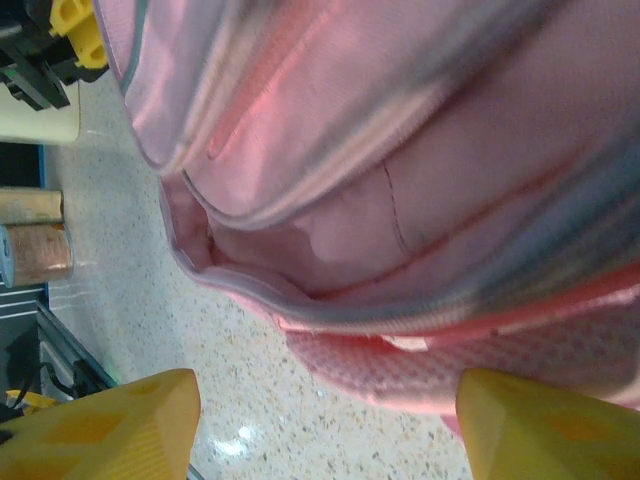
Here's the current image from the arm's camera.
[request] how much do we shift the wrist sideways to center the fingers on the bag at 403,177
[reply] 0.020 m right
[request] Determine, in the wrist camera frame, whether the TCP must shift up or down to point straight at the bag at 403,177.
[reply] up
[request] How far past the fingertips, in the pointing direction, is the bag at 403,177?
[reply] around 0.033 m
